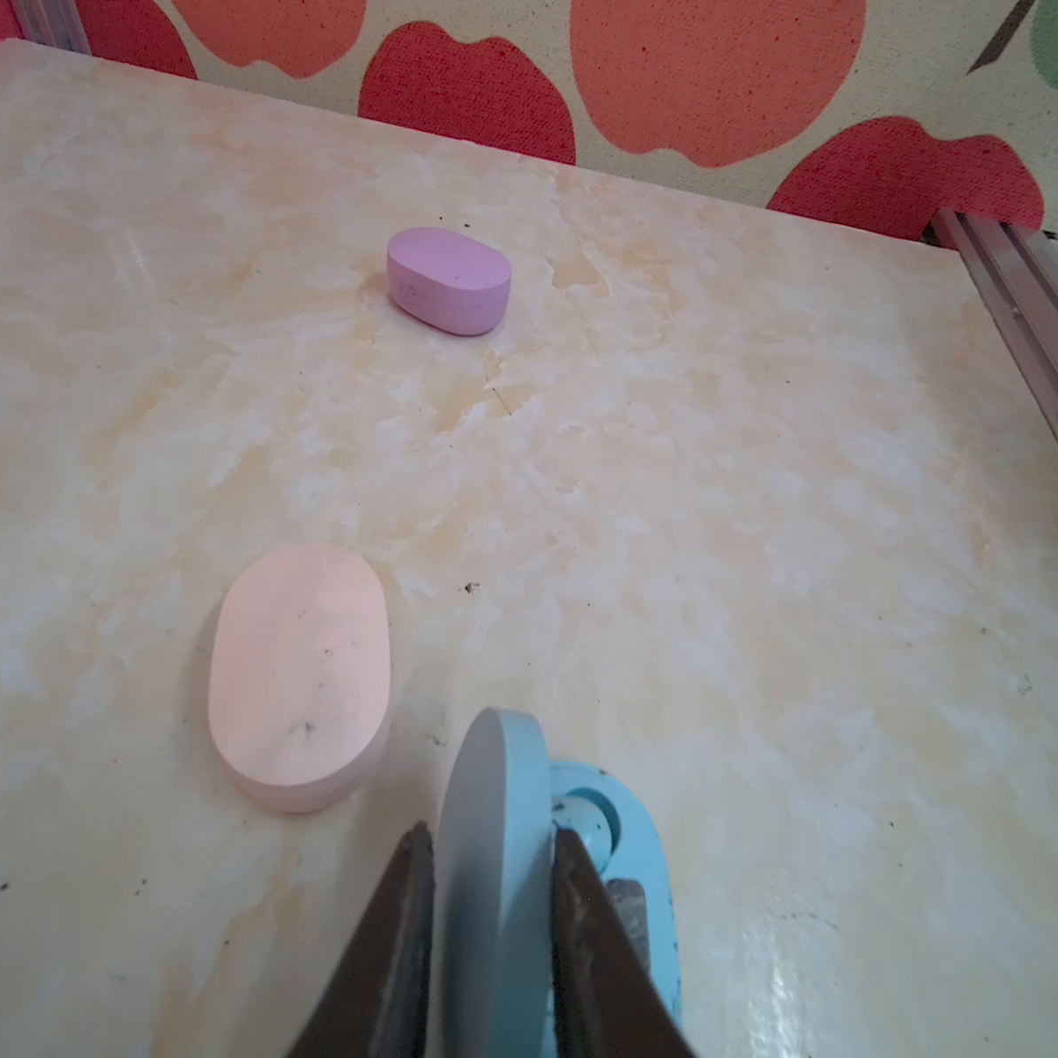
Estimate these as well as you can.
Input: How much jaw opening does the pink case @ (x=446, y=273) require?
Options: 0.018m | 0.031m | 0.056m
Output: 0.056m
Input: I want to know how far the pink case @ (x=446, y=273) is from the camera.
Options: 0.256m | 0.368m
Output: 0.256m
